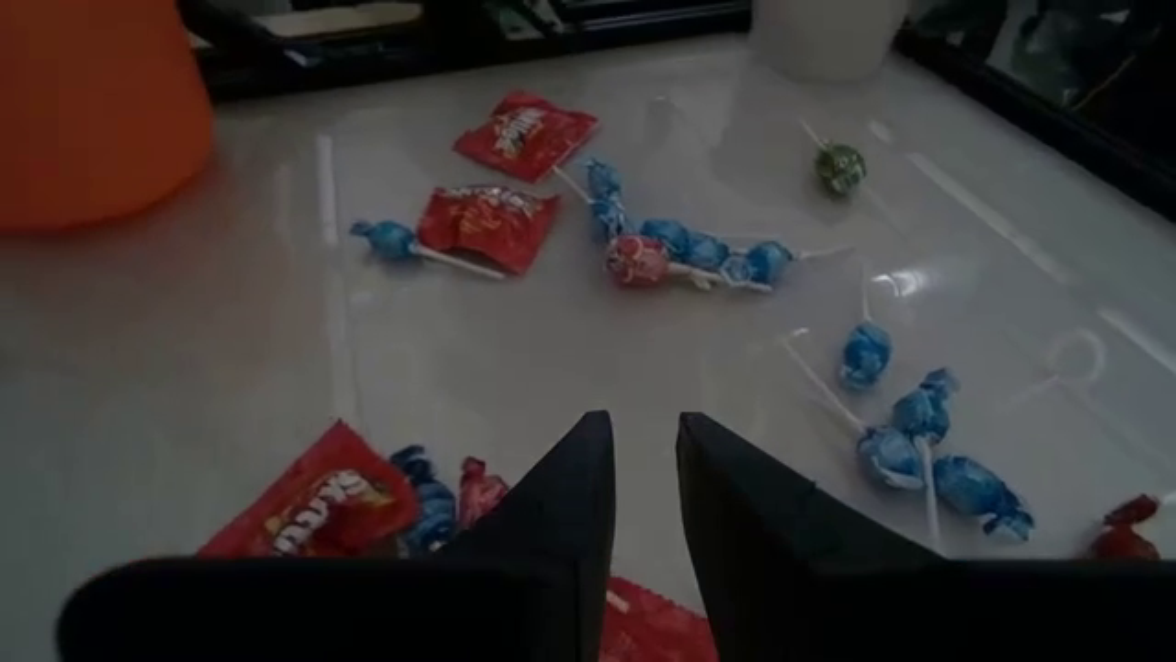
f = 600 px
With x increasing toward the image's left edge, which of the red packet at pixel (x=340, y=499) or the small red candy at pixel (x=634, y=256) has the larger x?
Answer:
the red packet
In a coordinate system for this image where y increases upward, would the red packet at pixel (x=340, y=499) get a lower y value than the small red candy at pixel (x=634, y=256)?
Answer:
yes
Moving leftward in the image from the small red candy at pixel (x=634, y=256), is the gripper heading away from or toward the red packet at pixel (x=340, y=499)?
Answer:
toward
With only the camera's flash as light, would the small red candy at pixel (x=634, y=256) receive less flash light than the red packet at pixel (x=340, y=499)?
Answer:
yes
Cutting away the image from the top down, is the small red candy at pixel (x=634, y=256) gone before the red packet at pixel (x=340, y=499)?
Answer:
yes
